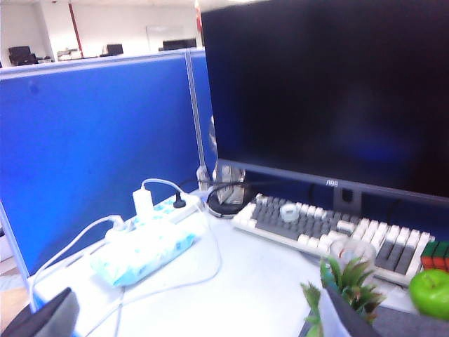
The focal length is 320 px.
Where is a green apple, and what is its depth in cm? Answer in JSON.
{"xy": [429, 287], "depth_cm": 51.8}
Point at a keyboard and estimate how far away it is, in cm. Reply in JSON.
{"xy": [398, 245], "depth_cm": 64.9}
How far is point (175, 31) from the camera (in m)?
5.521
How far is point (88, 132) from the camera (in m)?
0.796
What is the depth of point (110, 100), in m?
0.831
